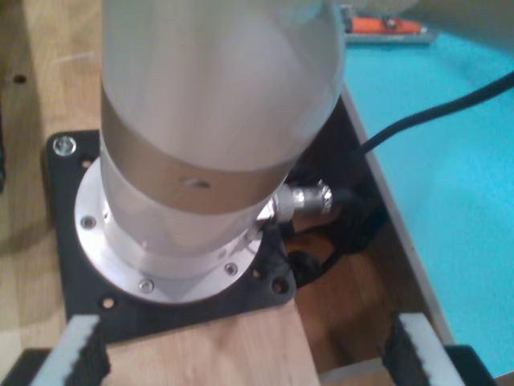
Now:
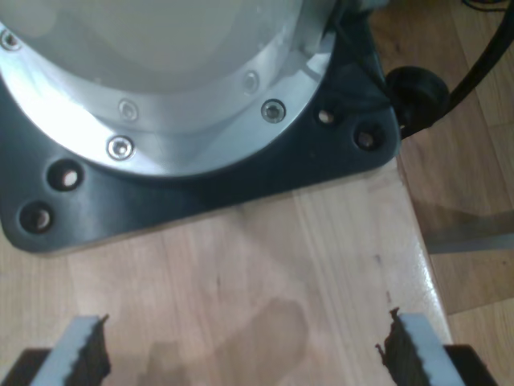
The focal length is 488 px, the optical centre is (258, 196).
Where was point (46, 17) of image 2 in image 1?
moved
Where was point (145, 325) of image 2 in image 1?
out of view
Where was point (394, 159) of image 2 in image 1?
[293, 299]
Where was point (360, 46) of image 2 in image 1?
[275, 237]
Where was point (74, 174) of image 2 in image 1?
[111, 301]
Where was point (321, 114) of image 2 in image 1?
[254, 272]
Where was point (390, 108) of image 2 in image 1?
[290, 271]
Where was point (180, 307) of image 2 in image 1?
[169, 385]
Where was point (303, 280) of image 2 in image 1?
[243, 369]
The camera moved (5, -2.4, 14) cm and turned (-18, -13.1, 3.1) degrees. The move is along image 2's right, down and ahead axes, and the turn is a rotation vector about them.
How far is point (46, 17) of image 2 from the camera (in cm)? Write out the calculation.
Same point in image 1: it moved, so can't triangulate
Depth ~ 7.6 cm
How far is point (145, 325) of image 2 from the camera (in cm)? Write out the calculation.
Same point in image 1: out of view, so can't triangulate
Depth ~ 17.6 cm
